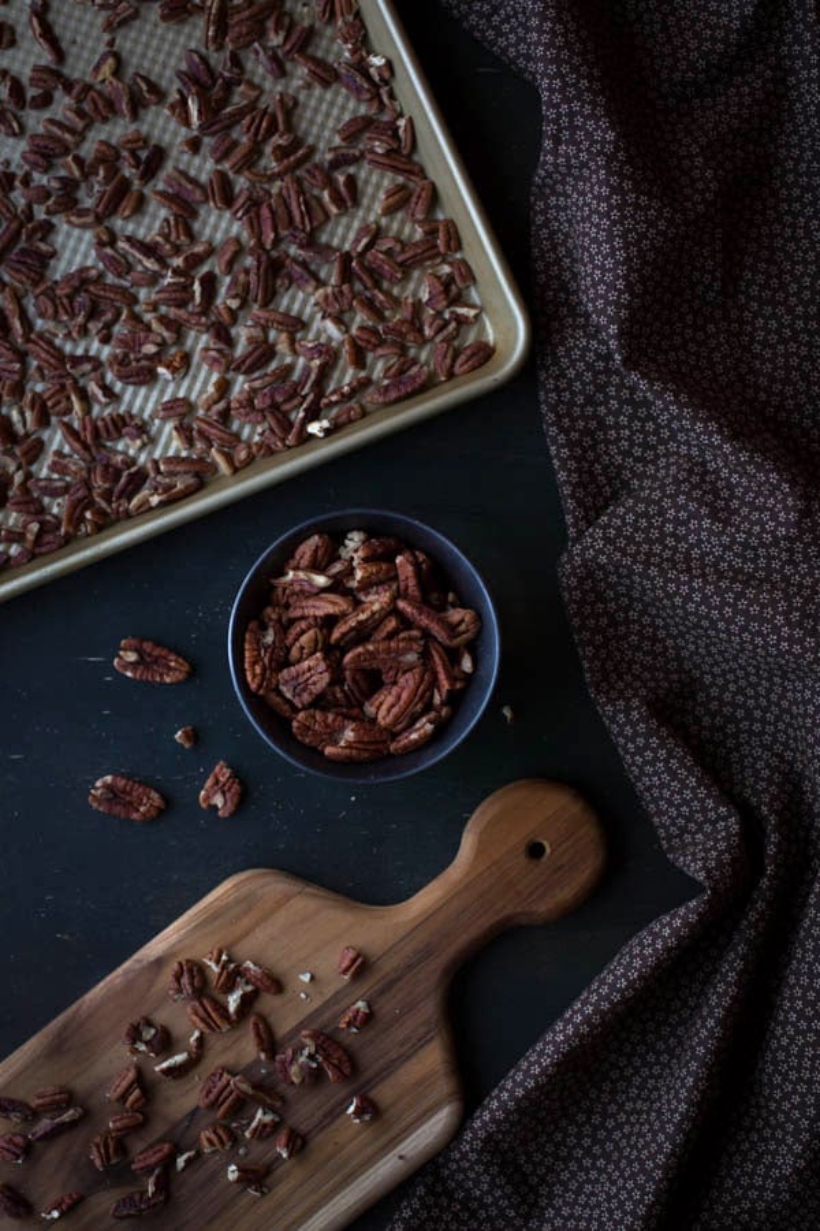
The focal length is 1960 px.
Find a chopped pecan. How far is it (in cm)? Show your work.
Pixel: (151, 662)
Edge pixels: (118, 654), (190, 673)
Apparent span = sqrt((190 - 118)^2 + (673 - 654)^2) = 74 px
Real span: about 3.3 cm
Depth = focal length * real span / apparent span = 1960 * 3.3 / 74 = 87.4 cm
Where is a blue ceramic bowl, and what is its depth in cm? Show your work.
Pixel: (455, 580)
Edge pixels: (258, 558), (474, 725)
Apparent span = sqrt((474 - 258)^2 + (725 - 558)^2) = 273 px
Real span: about 11.4 cm
Depth = focal length * real span / apparent span = 1960 * 11.4 / 273 = 81.8 cm
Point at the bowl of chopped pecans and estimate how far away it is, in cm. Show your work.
Pixel: (362, 646)
Edge pixels: (305, 523), (420, 769)
Apparent span = sqrt((420 - 305)^2 + (769 - 523)^2) = 272 px
Real span: about 11.4 cm
Depth = focal length * real span / apparent span = 1960 * 11.4 / 272 = 82.1 cm
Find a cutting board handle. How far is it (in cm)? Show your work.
Pixel: (513, 867)
Edge pixels: (436, 933), (588, 804)
Apparent span = sqrt((588 - 436)^2 + (933 - 804)^2) = 199 px
Real span: about 8.5 cm
Depth = focal length * real span / apparent span = 1960 * 8.5 / 199 = 83.7 cm
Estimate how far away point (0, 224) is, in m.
0.84
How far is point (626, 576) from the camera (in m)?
0.84
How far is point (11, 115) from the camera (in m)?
0.84
